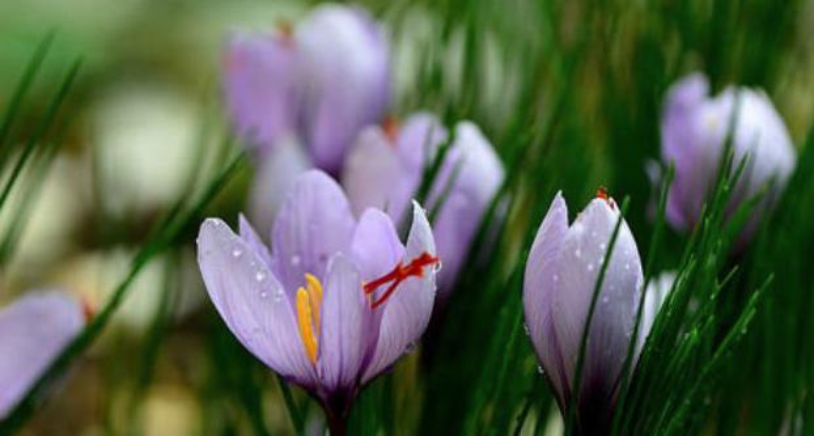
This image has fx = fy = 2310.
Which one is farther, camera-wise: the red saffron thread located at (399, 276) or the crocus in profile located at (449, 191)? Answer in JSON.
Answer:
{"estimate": "crocus in profile"}
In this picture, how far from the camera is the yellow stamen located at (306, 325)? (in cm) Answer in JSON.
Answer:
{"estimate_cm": 44}
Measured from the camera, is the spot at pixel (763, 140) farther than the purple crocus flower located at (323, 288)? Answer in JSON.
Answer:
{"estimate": true}
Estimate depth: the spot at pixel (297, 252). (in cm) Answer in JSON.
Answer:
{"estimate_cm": 47}
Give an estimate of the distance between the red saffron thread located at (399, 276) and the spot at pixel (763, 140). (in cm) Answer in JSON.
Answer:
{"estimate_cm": 16}
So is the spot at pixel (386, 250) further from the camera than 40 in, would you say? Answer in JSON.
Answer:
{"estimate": false}
